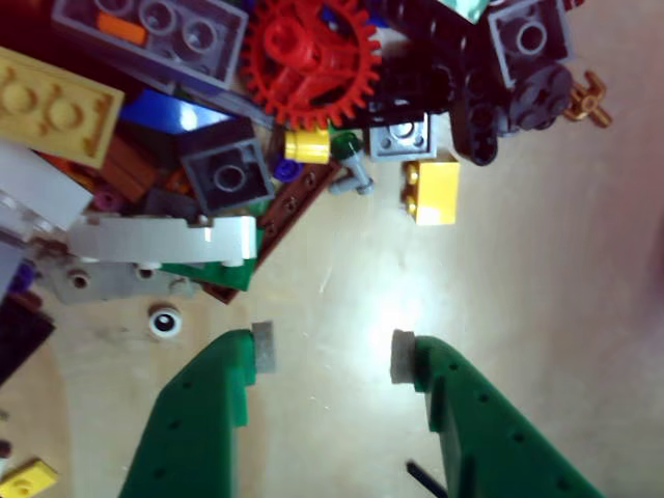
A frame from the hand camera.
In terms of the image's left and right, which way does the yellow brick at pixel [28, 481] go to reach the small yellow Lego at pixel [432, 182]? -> right
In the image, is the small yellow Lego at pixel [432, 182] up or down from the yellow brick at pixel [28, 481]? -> up
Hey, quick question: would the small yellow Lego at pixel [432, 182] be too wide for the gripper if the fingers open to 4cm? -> no
